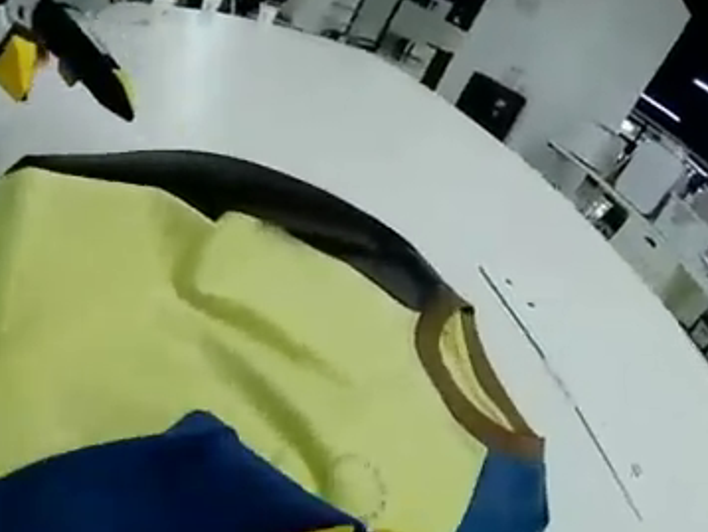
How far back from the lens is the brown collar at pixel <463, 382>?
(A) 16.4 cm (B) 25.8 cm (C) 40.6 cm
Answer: (B)
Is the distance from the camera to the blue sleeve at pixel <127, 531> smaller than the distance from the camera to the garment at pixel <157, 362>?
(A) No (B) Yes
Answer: (B)
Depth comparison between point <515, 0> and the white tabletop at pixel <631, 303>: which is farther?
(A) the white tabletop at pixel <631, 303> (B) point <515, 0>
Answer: (B)
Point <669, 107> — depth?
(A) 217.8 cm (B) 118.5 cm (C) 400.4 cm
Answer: (C)
